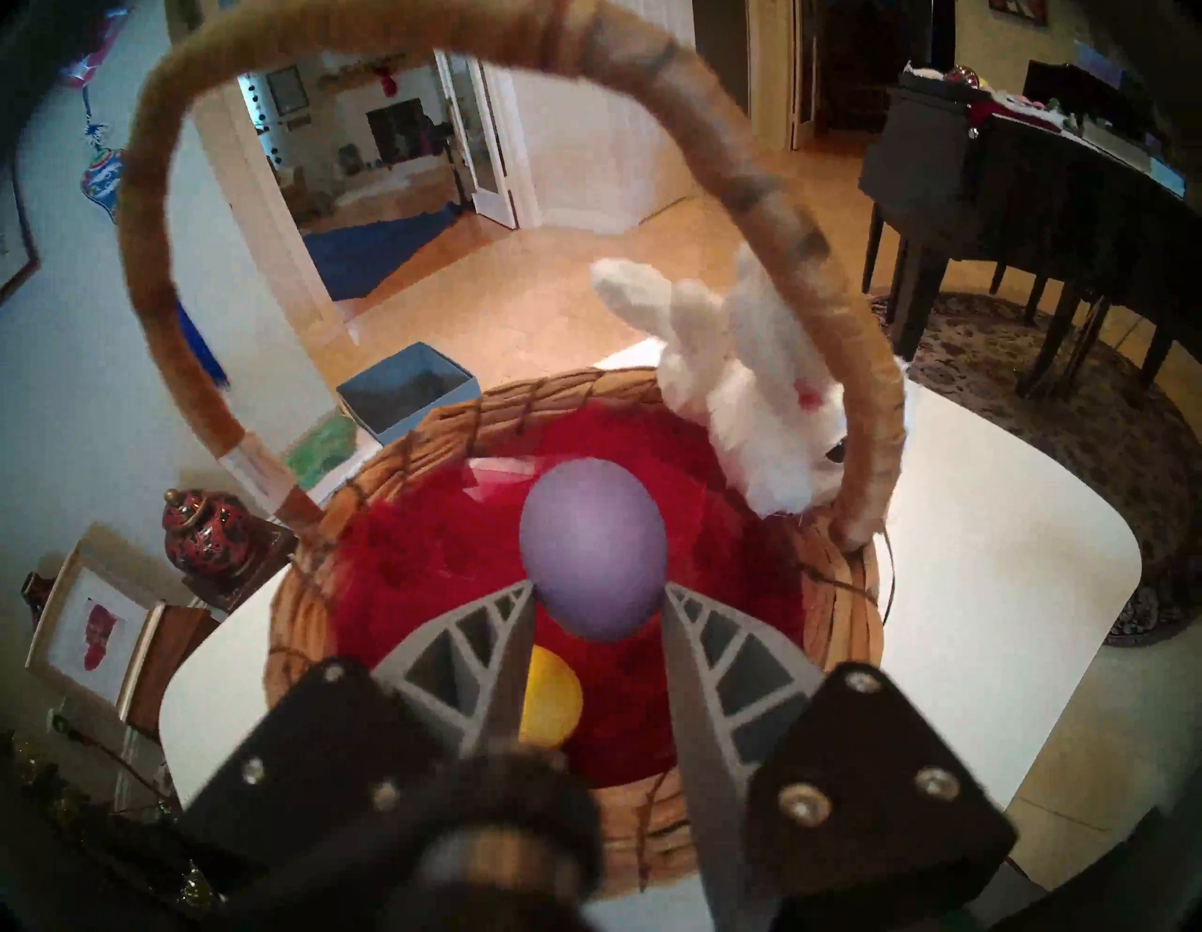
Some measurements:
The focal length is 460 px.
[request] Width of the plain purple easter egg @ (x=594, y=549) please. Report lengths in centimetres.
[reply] 4.1 cm
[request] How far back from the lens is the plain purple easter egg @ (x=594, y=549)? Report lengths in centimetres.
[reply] 11.7 cm
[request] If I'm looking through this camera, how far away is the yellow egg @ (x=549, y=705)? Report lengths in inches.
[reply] 5.1 in
